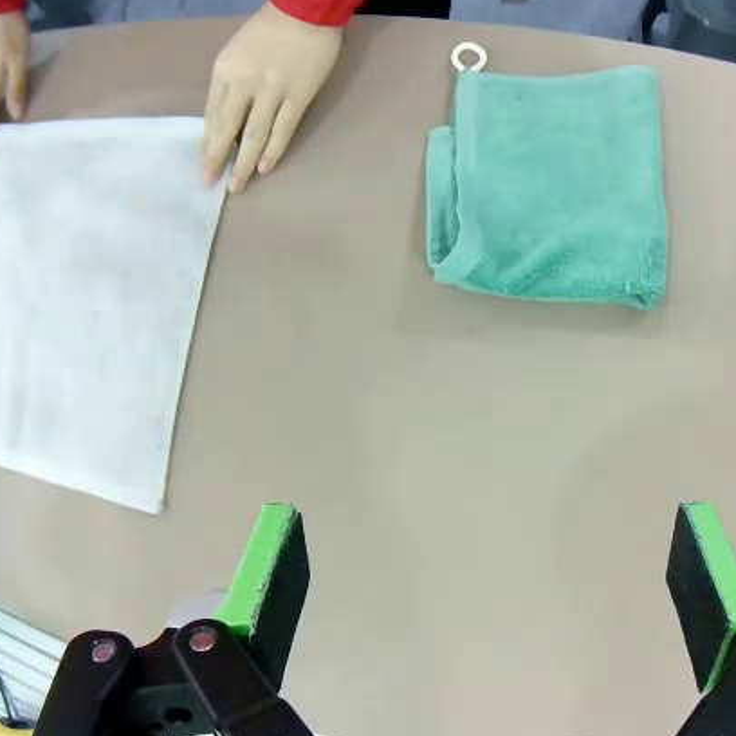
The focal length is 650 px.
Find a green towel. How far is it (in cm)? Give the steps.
Position in the image: (545, 166)
Opposite edges: (426, 187), (662, 187)
Span in pixels = 662 - 426 = 236 px
Real span: about 17.6 cm
Distance = focal length * real span / span in pixels = 650 * 17.6 / 236 = 48.5 cm
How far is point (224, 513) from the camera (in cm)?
47.4
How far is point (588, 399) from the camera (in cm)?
46.4
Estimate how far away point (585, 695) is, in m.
0.432
